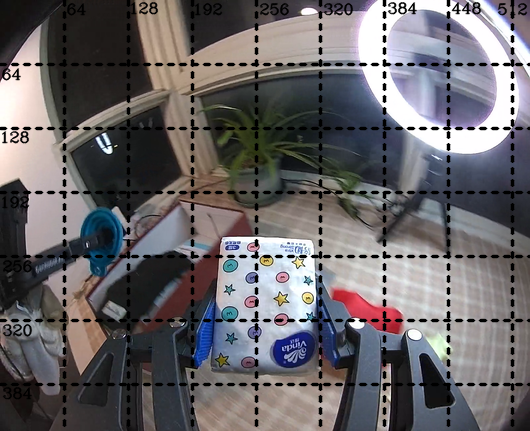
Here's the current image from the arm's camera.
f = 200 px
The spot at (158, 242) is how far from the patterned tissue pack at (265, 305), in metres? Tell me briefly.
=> Close to 0.388 metres.
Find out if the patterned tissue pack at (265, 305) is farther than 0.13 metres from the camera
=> no
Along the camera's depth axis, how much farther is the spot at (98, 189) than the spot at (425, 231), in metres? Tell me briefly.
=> Approximately 0.114 metres.
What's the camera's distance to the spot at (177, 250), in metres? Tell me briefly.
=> Its depth is about 0.401 metres.
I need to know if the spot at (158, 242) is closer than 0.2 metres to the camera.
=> no
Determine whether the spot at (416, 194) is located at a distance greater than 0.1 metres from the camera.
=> yes
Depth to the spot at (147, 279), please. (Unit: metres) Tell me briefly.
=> Close to 0.277 metres.
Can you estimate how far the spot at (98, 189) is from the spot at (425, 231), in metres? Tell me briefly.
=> I get 0.900 metres.
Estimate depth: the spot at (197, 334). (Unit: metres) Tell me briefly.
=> Looks like 0.069 metres.
